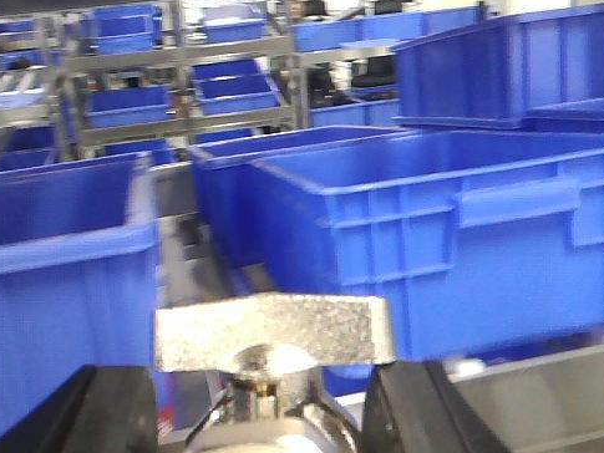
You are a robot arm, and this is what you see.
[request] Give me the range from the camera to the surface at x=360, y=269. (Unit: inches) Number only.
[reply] 19.6
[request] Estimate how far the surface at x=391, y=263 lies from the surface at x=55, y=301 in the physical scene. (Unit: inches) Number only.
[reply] 10.3
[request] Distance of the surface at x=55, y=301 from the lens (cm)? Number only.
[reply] 40.0
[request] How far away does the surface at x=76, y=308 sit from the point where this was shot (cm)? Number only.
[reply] 40.5
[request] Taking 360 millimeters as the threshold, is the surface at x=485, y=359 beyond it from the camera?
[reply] Yes
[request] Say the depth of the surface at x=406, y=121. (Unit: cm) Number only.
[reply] 116.4
